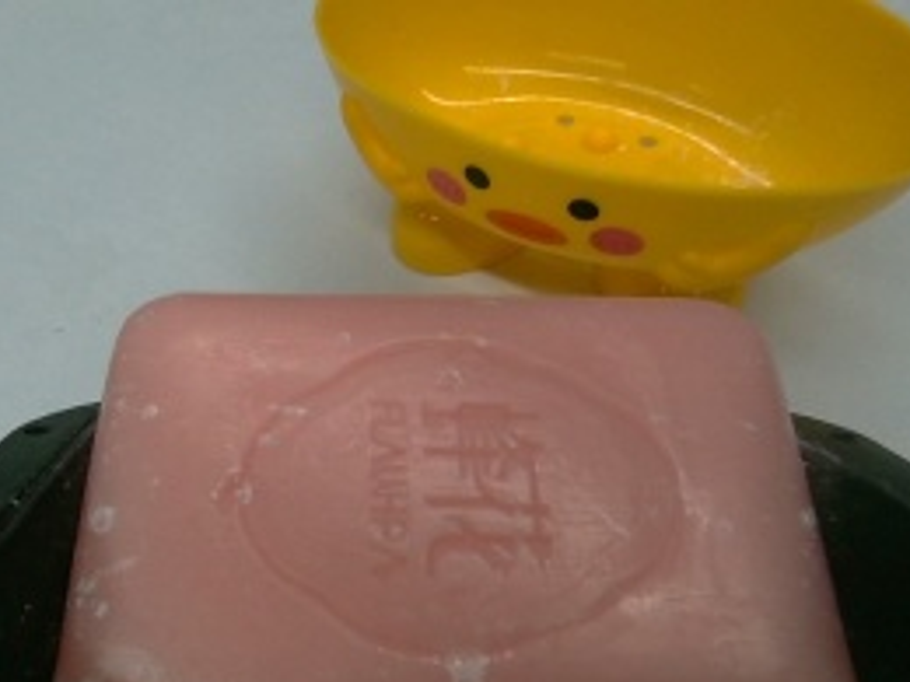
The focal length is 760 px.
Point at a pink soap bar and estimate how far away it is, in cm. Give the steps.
Location: (449, 554)
Opposite edges: (82, 538), (817, 538)
Span in the image = 817 - 82 = 735 px
Actual span: about 7.2 cm
Depth = focal length * actual span / span in the image = 760 * 7.2 / 735 = 7.4 cm
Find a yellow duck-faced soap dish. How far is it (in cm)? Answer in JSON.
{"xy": [617, 148], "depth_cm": 17.8}
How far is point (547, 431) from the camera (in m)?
0.077
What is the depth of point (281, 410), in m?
0.078
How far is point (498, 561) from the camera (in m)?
0.071
